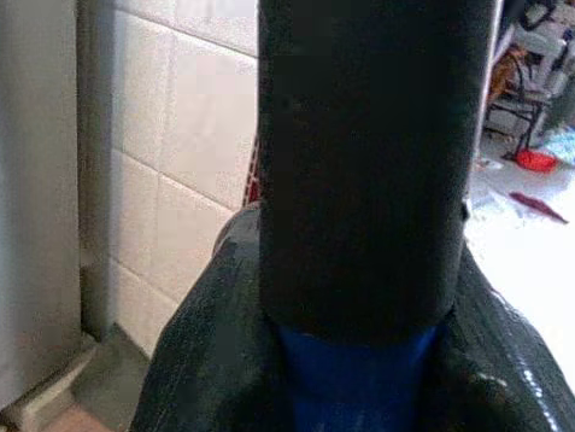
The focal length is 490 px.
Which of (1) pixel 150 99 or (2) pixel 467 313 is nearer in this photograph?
(2) pixel 467 313

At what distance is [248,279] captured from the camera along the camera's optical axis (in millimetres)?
66

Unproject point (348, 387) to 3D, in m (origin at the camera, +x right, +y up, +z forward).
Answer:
(0.008, -0.021, 0.063)

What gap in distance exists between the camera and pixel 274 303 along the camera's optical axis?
0.204 feet

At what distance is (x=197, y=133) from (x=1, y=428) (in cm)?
65.6

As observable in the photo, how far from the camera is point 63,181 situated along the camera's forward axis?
774mm

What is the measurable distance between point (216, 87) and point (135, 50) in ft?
0.535

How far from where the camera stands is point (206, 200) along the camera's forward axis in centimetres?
75.7

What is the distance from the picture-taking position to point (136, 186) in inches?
33.17

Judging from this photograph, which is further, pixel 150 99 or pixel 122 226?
pixel 122 226

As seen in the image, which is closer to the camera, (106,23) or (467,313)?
(467,313)

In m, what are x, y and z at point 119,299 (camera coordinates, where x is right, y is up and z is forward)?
(-0.332, -0.165, 0.989)

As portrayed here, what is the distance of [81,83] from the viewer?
0.815m

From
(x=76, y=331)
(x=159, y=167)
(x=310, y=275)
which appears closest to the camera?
(x=310, y=275)

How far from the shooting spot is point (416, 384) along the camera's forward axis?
0.212 ft

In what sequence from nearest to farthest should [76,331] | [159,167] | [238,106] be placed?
[238,106] < [159,167] < [76,331]

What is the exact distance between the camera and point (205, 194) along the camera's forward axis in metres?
0.753

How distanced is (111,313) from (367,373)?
1.040m

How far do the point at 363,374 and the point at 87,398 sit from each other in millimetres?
1053

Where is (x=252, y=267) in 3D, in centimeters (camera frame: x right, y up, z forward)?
(-0.5, -0.7, 6.7)

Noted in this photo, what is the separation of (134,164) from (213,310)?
81.1 cm

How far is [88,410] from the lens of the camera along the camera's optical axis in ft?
3.200

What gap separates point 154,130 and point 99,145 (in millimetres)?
147
